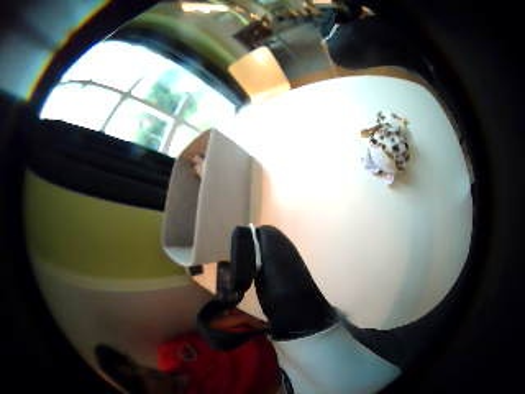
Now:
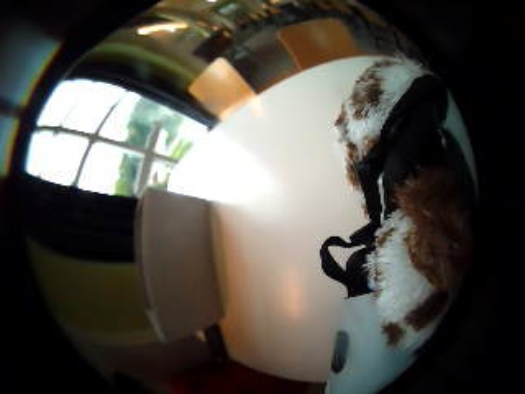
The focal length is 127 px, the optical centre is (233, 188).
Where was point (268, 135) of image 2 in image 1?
[305, 114]
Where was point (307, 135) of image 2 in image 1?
[332, 119]
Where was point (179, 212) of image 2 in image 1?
[230, 152]
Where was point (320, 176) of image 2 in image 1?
[338, 143]
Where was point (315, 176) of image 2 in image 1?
[334, 142]
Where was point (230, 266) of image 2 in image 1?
[262, 202]
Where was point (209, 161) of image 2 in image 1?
[251, 126]
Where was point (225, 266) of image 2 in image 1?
[257, 202]
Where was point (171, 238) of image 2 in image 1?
[222, 168]
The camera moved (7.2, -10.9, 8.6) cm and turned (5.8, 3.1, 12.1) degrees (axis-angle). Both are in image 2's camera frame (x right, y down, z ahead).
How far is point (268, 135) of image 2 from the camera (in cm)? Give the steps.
In image 1: (305, 114)
Lens distortion: too large to triangulate
Estimated depth ~ 25.3 cm
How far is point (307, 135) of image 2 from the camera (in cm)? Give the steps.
In image 1: (332, 119)
Lens distortion: too large to triangulate
Estimated depth ~ 19.4 cm
